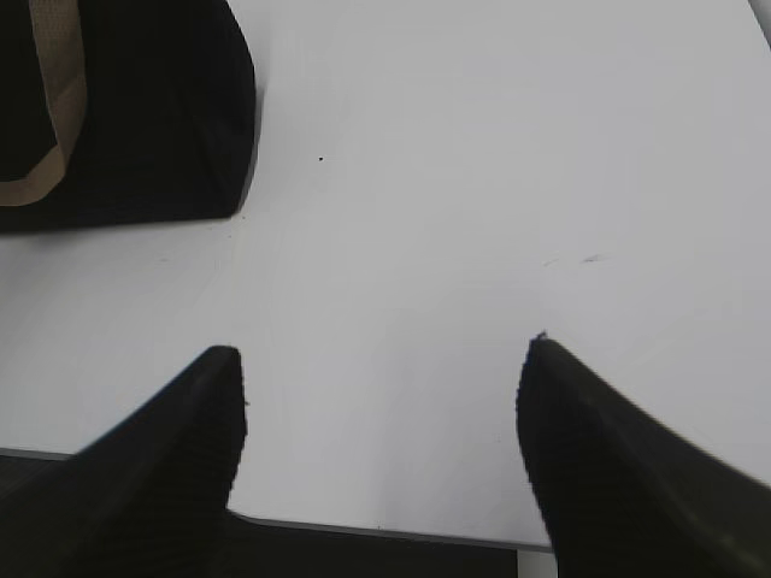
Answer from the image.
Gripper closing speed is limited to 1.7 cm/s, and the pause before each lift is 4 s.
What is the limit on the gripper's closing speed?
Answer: 1.7 cm/s
To center the bag at (x=146, y=108) on the gripper's axis, what sideways and vertical motion is required? A rough figure will do. Write numbers in words.
Answer: Left by fourteen centimetres, up by one centimetre.
Would the bag at (x=146, y=108) remain out ahead of the end effector after it moves 17 centimetres forward?
Answer: Yes.
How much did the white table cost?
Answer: The photo can't show its price.
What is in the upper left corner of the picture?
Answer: It is a black item with a tan strap, which looks like a bag.
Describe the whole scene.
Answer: A mostly bare white surface with a few small dark marks fills most of the view. A black item with a tan strap, probably a bag, rests at the upper left. Two dark, blurry gripper fingers reach in from the bottom, and the area below the surface's near edge is dark.
